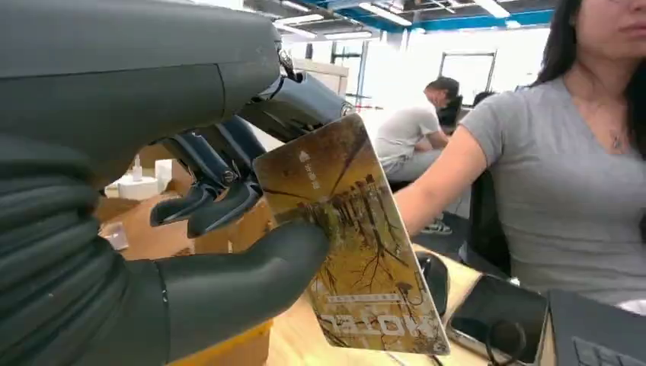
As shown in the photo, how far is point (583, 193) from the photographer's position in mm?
486

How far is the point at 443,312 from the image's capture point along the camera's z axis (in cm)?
30.6

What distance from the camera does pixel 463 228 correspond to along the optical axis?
2480 millimetres

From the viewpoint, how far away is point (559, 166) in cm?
49.8

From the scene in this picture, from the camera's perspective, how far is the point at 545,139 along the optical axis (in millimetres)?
511

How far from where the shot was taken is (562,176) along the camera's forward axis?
49.6 cm

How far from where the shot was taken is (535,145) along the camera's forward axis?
20.30 inches

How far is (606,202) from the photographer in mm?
478

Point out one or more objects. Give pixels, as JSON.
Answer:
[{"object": "yellow-brown card", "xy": [350, 236]}]
